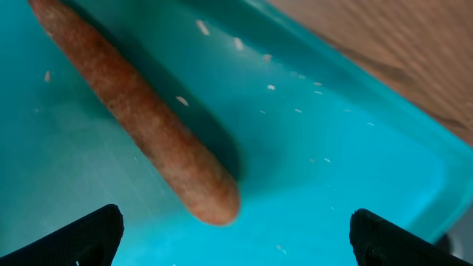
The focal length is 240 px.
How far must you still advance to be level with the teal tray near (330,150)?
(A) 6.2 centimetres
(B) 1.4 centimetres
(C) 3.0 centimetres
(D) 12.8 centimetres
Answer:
(A) 6.2 centimetres
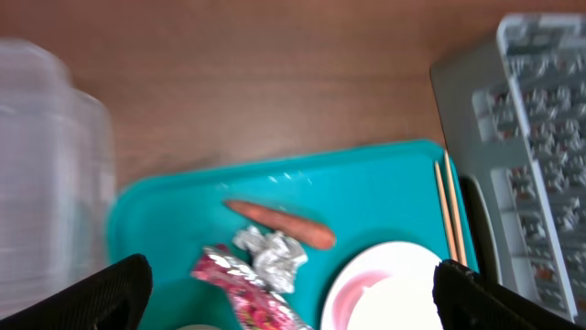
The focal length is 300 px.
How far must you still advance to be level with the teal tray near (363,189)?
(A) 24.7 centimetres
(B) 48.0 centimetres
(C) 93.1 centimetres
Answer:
(A) 24.7 centimetres
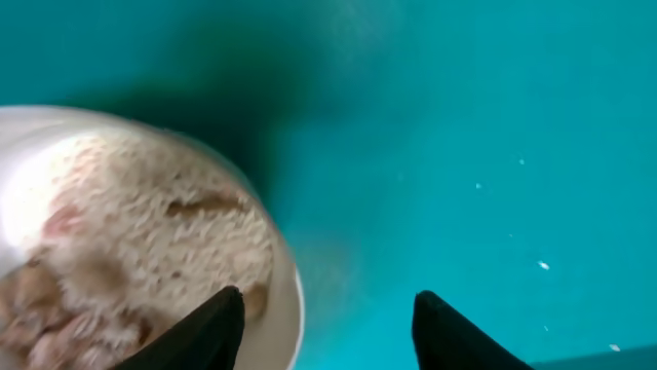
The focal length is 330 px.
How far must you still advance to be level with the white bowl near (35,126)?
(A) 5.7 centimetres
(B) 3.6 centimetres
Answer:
(B) 3.6 centimetres
